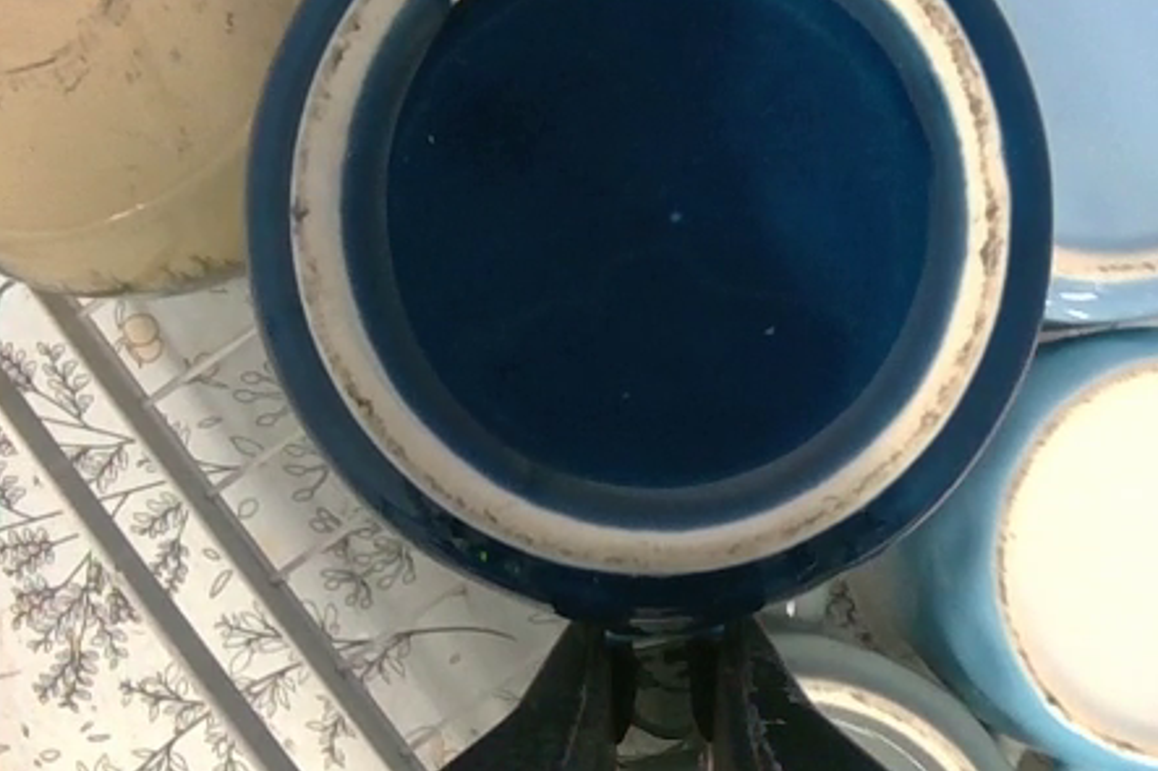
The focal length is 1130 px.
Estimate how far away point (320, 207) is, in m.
0.11
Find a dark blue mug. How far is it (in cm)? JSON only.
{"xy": [649, 202], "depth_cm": 12.2}
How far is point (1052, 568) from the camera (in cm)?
19.6
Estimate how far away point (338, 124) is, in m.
0.11
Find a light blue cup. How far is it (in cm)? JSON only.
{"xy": [1135, 591], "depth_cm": 19.7}
